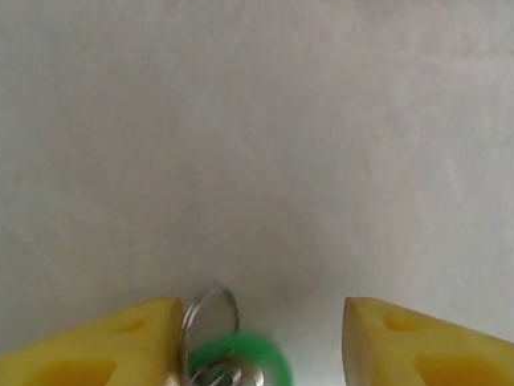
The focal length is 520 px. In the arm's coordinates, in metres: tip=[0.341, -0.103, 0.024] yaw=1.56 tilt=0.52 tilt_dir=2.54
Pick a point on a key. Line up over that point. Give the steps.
Key: at (220, 377)
Spot straight below the gripper: (252, 313)
Gap right in the image ~ -0.007 m
Gap up in the image ~ -0.011 m
Image right, in the arm's axes = (cos(yaw), sin(yaw)) = (cos(1.56), sin(1.56)) = (0.011, 1.000)
Image up, in the arm's axes = (-sin(yaw), cos(yaw)) = (-1.000, 0.011)
Move = gap right * image right + gap up * image up = -0.007 * (0.011, 1.000) + (-0.011) * (-1.000, 0.011) = (0.011, -0.007) m
Target = tip + move = (0.341, -0.103) + (0.011, -0.007) = (0.352, -0.110) m
Length of the move = sqrt(0.011**2 + (-0.007)**2) = 0.013 m
Lined up already (within 0.02 m)? 0.013 < 0.02, so yes
